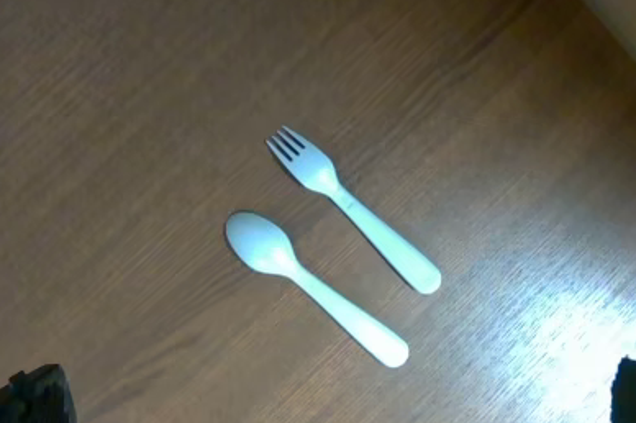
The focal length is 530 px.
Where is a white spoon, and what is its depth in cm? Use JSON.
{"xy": [261, 245], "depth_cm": 36.7}
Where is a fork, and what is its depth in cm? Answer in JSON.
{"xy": [305, 161], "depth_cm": 37.0}
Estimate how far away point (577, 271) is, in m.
0.40
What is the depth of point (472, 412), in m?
0.39
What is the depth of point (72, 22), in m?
0.36
